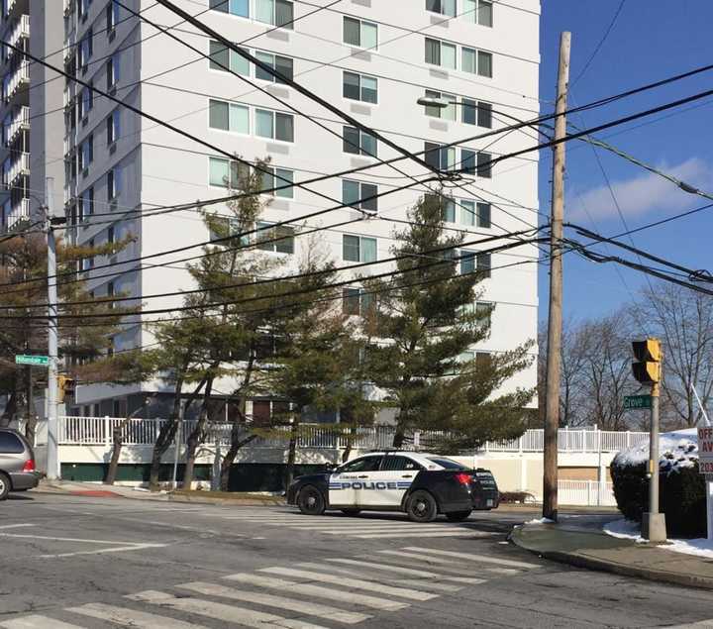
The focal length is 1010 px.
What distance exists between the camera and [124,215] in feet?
140

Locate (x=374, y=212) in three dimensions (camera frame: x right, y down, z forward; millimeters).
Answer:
(858, -4777, 47281)

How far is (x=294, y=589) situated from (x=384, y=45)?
3936cm

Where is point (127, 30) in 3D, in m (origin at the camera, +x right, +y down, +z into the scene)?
(-9.69, -12.01, 42.66)

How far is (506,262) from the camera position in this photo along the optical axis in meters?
51.5

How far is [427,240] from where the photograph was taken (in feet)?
124

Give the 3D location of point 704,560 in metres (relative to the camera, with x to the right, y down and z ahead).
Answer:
(4.96, 3.50, 14.38)

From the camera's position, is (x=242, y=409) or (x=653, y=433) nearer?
(x=653, y=433)

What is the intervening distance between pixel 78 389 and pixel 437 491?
1193 inches

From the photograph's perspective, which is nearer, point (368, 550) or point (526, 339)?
point (368, 550)

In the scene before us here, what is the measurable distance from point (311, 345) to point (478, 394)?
7.42 meters

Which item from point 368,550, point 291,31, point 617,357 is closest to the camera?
point 368,550

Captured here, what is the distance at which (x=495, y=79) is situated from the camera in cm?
5062

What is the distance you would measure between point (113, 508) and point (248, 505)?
7.16 meters

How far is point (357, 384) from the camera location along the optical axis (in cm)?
3716

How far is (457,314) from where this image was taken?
38.6 m

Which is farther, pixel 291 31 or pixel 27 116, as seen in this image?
pixel 27 116

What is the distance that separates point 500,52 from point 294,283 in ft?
72.5

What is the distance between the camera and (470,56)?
164 ft

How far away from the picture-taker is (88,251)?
37094mm

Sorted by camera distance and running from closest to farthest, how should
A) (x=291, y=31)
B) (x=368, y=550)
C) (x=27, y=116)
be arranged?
1. (x=368, y=550)
2. (x=291, y=31)
3. (x=27, y=116)

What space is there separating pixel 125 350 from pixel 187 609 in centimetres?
2981

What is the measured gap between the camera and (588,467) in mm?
47812
